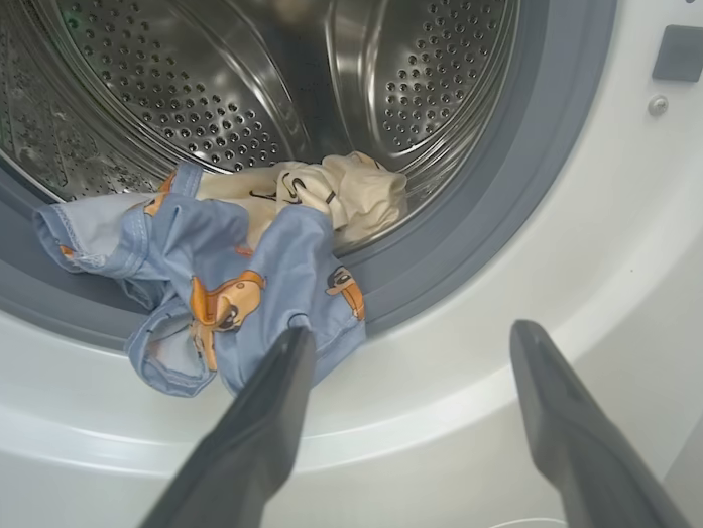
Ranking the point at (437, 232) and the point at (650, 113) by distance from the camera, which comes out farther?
The point at (437, 232).
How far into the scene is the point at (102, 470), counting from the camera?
290 millimetres.
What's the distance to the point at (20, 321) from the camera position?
253 millimetres.
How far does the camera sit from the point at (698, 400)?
279 millimetres.
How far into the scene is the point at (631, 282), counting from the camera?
230 millimetres.
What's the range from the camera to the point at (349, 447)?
296 millimetres.
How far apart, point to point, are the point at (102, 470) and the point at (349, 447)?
134 millimetres.
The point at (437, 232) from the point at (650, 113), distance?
109 millimetres.
